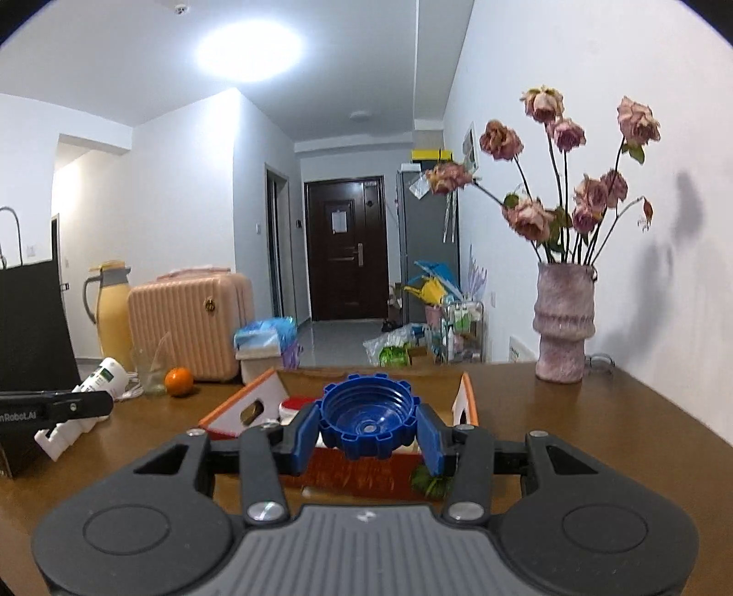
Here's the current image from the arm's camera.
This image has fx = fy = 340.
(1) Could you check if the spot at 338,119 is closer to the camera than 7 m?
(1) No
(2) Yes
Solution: 2
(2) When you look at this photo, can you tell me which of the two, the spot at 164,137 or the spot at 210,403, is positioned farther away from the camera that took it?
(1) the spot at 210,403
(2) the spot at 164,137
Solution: 2
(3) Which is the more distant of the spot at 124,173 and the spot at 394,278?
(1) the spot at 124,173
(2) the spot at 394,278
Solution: 2
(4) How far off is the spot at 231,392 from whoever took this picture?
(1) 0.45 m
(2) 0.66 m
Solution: 2
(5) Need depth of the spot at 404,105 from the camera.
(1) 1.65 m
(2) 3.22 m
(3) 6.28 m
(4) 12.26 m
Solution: 2
